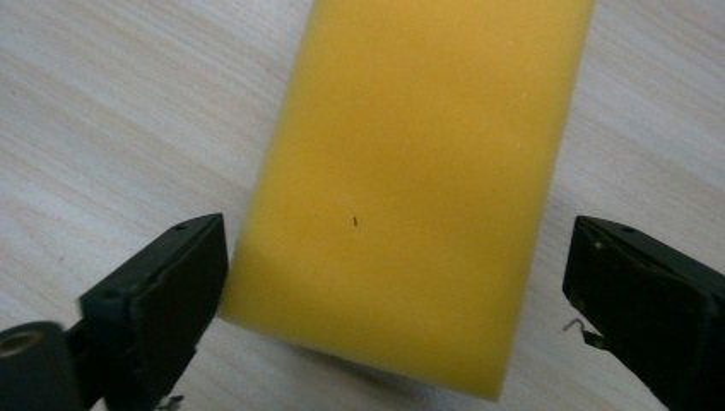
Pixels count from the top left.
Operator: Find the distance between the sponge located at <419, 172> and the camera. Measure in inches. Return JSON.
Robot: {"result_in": 3.3}
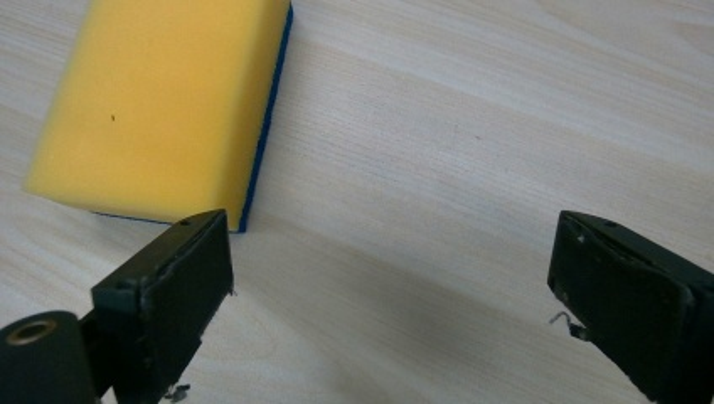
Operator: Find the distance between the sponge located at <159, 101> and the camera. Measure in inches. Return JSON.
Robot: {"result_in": 5.0}
